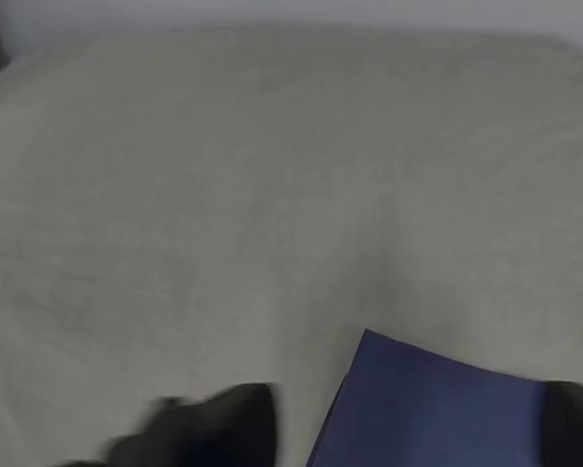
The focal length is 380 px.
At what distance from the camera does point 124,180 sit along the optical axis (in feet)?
1.357

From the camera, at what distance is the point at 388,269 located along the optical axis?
0.971 ft

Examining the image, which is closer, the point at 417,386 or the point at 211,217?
the point at 417,386

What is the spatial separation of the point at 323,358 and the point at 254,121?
1.008 feet

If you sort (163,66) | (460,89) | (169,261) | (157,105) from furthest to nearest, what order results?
(163,66) → (157,105) → (460,89) → (169,261)

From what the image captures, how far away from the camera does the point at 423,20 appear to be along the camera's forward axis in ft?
2.345

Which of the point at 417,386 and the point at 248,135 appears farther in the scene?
the point at 248,135

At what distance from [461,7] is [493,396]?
0.790 meters

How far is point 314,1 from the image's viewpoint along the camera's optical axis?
0.745 metres

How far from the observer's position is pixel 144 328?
291 millimetres

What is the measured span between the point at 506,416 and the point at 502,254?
14.1 centimetres

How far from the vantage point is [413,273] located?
0.291 m

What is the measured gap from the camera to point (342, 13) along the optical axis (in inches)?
29.56

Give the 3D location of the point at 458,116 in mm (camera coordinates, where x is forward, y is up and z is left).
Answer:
(429, 148, -203)

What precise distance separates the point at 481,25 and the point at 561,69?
0.805 feet

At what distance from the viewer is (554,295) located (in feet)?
0.831

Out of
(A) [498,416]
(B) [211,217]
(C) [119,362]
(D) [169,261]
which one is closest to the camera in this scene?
(A) [498,416]

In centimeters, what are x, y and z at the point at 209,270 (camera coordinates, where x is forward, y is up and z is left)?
(31.9, -3.1, 6.9)

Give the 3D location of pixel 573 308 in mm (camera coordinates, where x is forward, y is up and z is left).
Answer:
(242, -65, -220)

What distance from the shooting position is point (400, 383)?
0.234 metres

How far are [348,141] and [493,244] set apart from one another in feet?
0.644

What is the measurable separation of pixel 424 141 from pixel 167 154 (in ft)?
0.974

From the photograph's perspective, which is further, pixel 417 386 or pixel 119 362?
pixel 119 362
